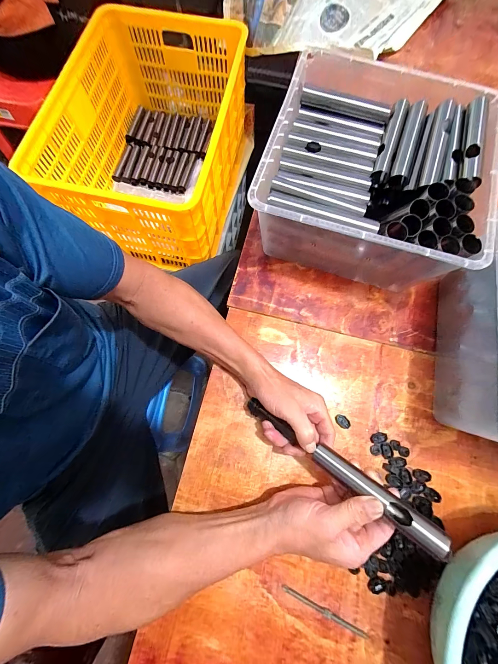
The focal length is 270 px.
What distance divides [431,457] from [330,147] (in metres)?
0.493

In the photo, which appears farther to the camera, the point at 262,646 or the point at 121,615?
the point at 262,646

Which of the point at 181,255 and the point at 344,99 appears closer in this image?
the point at 344,99

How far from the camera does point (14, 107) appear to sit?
865 millimetres

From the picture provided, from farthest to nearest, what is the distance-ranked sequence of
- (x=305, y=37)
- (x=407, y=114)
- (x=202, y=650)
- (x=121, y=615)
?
(x=305, y=37), (x=407, y=114), (x=202, y=650), (x=121, y=615)

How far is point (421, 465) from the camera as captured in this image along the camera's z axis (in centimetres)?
38.7

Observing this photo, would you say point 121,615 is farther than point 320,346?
No

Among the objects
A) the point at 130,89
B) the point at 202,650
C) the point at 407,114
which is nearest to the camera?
the point at 202,650

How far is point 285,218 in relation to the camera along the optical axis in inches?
13.26

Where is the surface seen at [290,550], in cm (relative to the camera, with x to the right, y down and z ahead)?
(4.4, 23.0, 28.9)

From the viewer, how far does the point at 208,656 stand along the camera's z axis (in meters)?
0.328

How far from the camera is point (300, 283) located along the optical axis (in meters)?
0.459

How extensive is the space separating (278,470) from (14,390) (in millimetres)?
328

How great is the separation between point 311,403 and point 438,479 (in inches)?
8.86

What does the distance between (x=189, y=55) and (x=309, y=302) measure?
0.896 meters

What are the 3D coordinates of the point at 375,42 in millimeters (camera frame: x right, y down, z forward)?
(289, -663, 610)

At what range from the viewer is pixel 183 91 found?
0.894 m

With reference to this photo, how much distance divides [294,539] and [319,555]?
27 mm

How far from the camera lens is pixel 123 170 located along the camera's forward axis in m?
0.908

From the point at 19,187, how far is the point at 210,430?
35.4 cm

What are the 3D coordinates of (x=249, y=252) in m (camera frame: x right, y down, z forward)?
(0.001, -0.141, 0.474)

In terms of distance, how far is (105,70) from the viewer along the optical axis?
2.489 feet

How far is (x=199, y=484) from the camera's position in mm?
376
